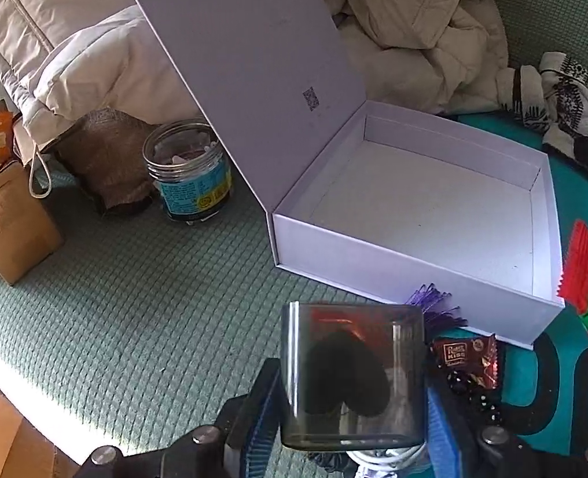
distance from camera to the open white box located at x=430, y=220?
Answer:
37.7 cm
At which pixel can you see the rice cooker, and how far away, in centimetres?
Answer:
I can't answer that: there isn't a rice cooker in the photo.
distance from the spot at pixel x=166, y=267 to the spot at pixel x=185, y=264?
Answer:
2.0 cm
